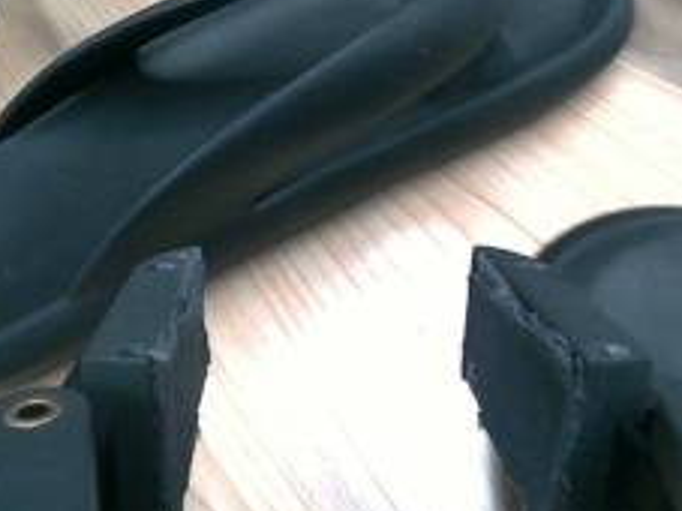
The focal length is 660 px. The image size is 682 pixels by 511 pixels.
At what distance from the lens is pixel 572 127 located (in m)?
0.228

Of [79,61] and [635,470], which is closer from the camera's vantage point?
[635,470]

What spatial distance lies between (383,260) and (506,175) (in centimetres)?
5.1

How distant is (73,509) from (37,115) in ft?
0.669

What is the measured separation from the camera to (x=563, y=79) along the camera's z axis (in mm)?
220

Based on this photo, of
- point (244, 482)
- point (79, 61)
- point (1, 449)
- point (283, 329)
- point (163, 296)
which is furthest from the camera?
point (79, 61)

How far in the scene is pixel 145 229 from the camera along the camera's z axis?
176 mm

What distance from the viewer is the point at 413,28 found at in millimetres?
179

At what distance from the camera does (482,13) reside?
192 mm

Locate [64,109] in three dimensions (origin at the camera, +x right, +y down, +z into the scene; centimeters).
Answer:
(-9.9, -5.2, 22.6)

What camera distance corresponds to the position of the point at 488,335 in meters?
0.094

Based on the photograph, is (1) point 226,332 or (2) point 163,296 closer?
(2) point 163,296

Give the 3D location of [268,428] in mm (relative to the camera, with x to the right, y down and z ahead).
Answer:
(-20, 48, 180)

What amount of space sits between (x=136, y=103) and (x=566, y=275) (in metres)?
0.151

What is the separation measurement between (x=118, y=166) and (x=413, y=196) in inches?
3.82

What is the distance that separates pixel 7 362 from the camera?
0.179m

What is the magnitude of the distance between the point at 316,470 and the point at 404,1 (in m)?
0.130

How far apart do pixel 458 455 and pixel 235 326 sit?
0.074 m

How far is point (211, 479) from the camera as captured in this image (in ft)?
0.568

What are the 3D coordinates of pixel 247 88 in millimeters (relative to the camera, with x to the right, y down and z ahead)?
(-32, -56, 219)

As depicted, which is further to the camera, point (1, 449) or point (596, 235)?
point (596, 235)

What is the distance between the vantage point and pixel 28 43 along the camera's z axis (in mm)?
293

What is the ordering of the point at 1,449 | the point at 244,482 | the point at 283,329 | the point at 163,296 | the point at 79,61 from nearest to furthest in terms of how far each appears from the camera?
1. the point at 1,449
2. the point at 163,296
3. the point at 244,482
4. the point at 283,329
5. the point at 79,61
